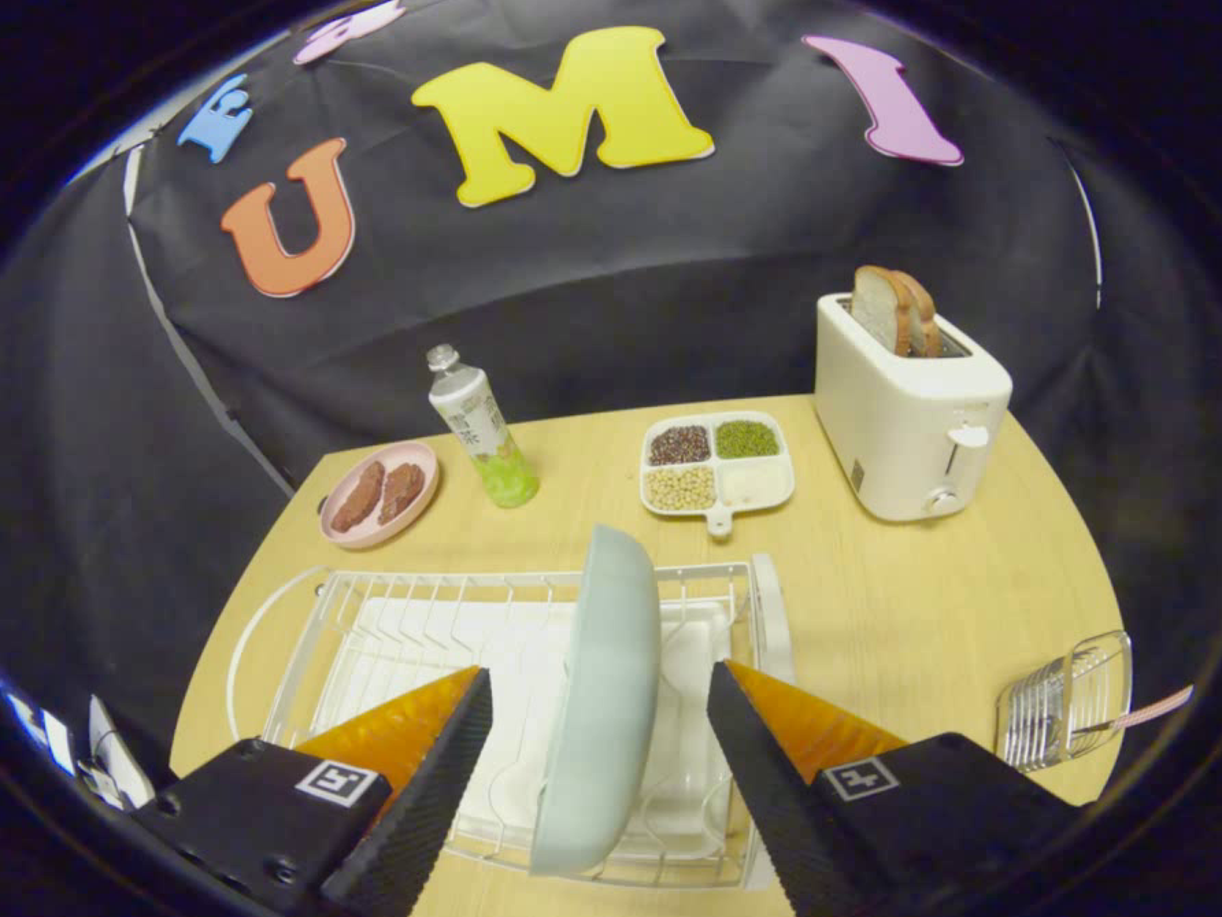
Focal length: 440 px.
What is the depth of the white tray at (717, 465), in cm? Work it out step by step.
Real size ≈ 17.4 cm
Opposite edges: (639, 483), (793, 467)
Size in pixels = √((793 - 639)² + (483 - 467)²) = 155 px
Depth = focal length × real size / size in pixels = 440 × 17.4 / 155 = 49.4 cm
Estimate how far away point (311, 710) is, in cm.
32.4
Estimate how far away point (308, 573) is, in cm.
50.2
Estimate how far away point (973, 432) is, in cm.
25.8
